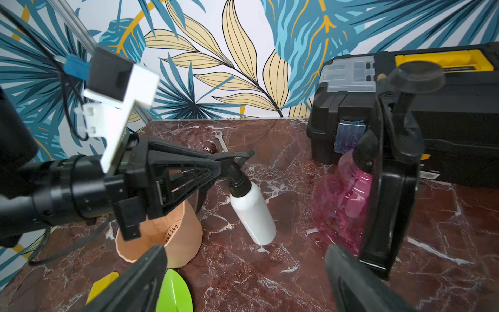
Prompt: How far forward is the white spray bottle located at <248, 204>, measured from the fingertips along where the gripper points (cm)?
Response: 13.5

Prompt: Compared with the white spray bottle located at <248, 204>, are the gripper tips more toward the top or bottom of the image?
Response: Bottom.

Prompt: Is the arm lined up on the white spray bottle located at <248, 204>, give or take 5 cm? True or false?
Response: False.

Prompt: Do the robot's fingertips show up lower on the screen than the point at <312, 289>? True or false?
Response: False.

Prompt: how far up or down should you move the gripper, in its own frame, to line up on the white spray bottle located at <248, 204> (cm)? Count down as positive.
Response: 8.8

